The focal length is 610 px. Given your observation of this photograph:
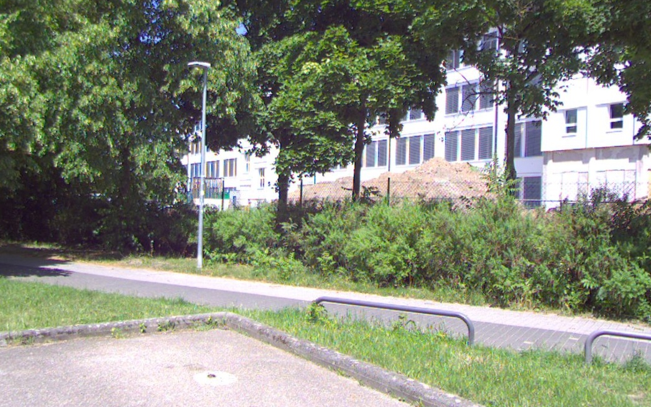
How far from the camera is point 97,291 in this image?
26.6ft

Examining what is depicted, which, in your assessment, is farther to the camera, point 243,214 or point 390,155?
point 390,155

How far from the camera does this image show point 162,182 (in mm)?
15822

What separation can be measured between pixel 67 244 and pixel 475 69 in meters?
11.3

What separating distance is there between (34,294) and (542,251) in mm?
7767

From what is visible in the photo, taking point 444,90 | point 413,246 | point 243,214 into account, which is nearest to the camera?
point 413,246

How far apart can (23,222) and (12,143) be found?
10829mm

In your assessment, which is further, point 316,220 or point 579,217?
point 316,220

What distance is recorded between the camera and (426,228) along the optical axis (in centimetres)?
1190

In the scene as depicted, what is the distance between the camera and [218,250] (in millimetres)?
15675

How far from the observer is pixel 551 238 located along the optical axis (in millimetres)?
10128

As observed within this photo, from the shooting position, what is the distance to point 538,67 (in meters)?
11.5

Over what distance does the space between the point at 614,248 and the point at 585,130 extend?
3528 cm

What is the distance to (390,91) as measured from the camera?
496 inches

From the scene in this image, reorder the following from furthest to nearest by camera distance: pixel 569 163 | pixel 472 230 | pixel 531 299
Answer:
pixel 569 163 → pixel 472 230 → pixel 531 299

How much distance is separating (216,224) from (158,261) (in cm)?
238

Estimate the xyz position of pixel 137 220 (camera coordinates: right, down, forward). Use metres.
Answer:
(-5.56, 0.49, 17.62)

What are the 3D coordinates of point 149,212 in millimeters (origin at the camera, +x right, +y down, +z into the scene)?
(-5168, 270, 17527)

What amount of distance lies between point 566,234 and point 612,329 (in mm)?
2616

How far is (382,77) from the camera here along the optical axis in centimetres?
1273

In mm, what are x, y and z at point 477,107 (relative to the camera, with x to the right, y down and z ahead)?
(12953, -7889, 54398)

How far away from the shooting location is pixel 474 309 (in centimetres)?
867

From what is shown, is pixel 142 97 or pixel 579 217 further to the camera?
pixel 142 97
